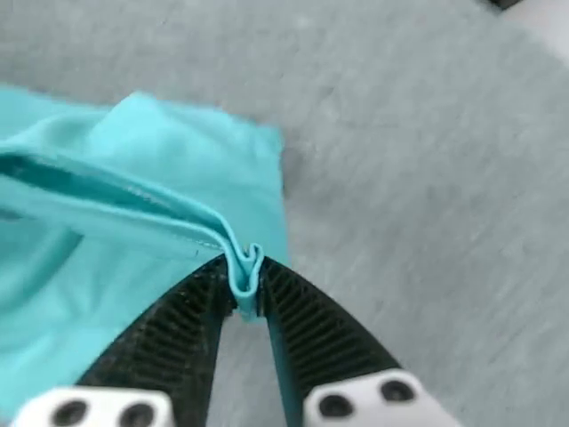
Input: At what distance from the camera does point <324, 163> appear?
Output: 29.8 centimeters.
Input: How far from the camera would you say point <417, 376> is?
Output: 30.9 centimeters.
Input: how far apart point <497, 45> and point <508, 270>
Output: 18.1 centimeters.
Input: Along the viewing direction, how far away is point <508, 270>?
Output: 32.6 centimeters.
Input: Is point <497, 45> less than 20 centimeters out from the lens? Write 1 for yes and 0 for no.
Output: 0
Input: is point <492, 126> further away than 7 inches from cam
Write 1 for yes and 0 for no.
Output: 1
